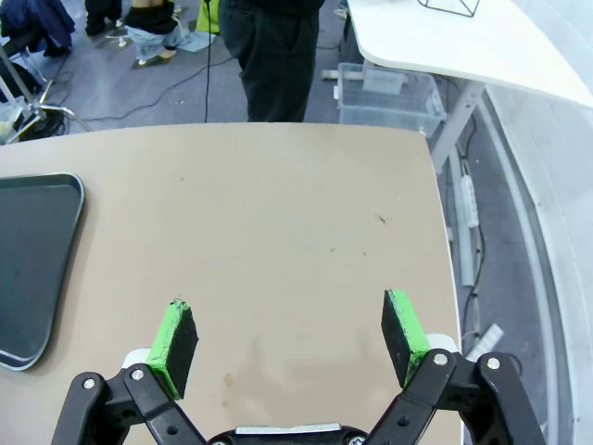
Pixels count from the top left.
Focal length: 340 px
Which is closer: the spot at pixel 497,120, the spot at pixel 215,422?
Should be the spot at pixel 215,422.

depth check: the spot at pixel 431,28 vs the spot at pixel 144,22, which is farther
The spot at pixel 144,22 lies farther out.

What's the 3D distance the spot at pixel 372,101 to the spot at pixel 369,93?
Roughly 0.07 m.

